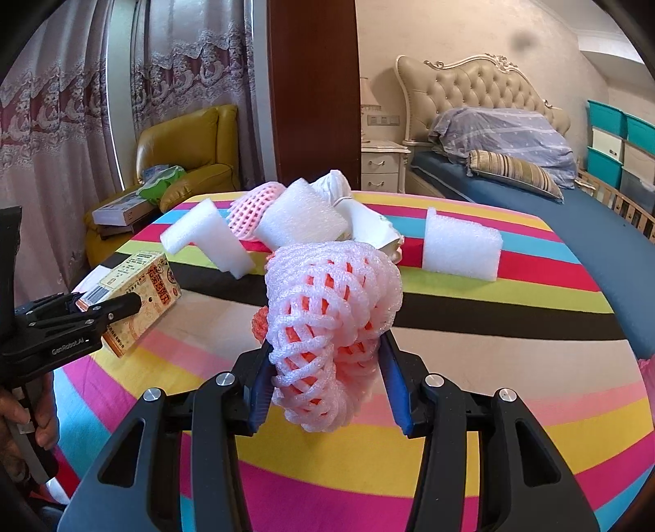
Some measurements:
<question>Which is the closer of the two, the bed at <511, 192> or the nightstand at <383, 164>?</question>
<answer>the bed</answer>
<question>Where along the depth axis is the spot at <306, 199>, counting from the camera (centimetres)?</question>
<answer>22.0 cm</answer>
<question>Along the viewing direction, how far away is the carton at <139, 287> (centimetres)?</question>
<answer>16.3 cm</answer>
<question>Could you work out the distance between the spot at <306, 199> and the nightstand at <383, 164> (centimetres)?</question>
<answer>146.8 cm</answer>
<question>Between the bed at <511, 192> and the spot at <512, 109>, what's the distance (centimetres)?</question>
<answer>105.1 cm</answer>
